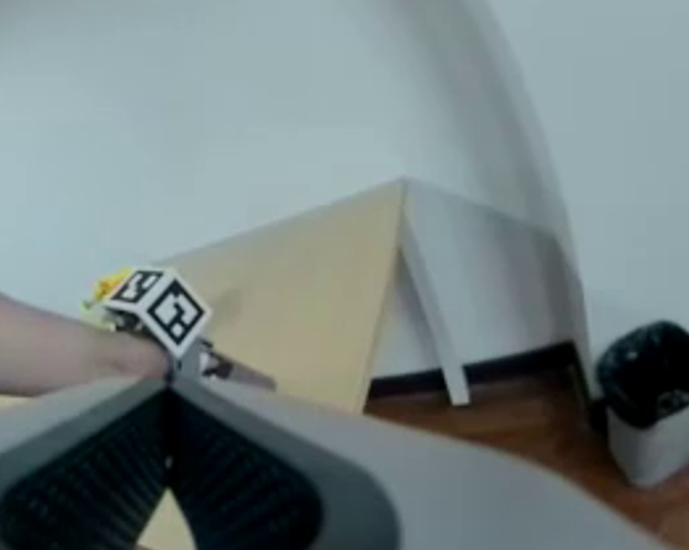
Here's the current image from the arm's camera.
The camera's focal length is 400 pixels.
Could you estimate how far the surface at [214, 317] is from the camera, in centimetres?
77.9

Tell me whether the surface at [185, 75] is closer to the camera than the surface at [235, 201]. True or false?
true

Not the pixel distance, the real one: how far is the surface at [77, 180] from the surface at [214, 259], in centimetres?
78.6

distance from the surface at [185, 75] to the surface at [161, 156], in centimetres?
30.9

